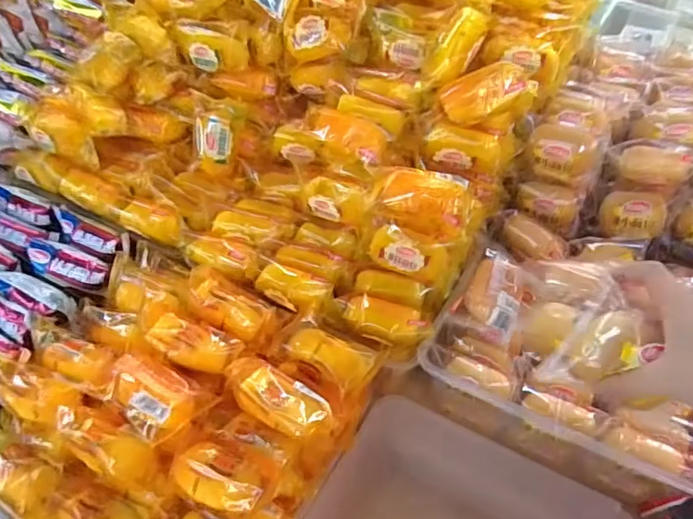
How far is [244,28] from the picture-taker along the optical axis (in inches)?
25.80

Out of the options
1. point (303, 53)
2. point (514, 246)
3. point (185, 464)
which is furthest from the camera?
point (303, 53)

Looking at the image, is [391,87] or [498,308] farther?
[391,87]

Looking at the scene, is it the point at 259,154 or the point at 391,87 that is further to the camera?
the point at 259,154

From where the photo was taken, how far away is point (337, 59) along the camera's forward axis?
667 millimetres

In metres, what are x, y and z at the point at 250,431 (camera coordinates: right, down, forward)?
(-0.085, 0.154, 0.490)

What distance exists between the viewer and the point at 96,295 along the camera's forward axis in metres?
0.65

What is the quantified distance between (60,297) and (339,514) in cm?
40.7

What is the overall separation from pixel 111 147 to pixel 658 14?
94.1cm

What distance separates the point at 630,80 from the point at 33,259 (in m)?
0.72

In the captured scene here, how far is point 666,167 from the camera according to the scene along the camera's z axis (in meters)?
0.55

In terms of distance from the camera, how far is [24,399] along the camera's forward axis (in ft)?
1.76

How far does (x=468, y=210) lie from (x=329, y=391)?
0.22 m

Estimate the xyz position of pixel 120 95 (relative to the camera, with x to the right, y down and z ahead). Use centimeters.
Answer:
(-28.0, -20.4, 72.2)

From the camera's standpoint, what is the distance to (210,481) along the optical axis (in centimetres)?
46.5

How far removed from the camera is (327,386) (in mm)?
501

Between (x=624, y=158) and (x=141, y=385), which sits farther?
(x=624, y=158)

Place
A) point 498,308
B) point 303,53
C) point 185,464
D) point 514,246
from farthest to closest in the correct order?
point 303,53 > point 514,246 > point 498,308 > point 185,464

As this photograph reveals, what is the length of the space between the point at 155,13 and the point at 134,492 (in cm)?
53.9

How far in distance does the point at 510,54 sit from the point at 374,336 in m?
0.33

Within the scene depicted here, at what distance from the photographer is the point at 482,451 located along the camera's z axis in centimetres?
67.2

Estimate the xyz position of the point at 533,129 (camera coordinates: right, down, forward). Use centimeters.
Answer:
(20.6, -14.2, 58.7)

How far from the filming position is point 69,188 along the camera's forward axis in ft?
2.26
